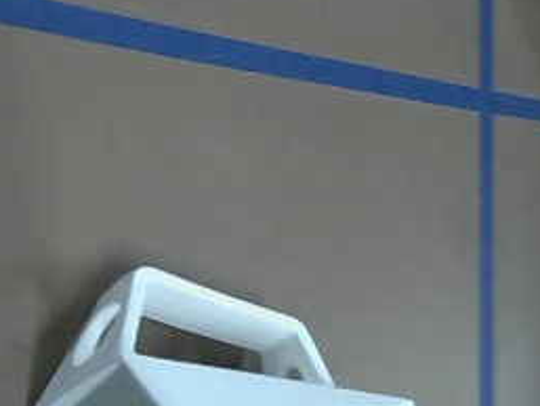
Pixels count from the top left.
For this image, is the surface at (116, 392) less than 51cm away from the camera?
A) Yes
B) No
A
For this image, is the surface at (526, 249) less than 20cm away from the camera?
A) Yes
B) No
B
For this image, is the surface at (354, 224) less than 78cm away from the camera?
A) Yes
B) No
A
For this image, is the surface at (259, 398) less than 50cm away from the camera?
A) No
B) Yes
B
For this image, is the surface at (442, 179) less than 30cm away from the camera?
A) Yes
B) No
B
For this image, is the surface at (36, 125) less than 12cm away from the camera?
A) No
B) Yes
A
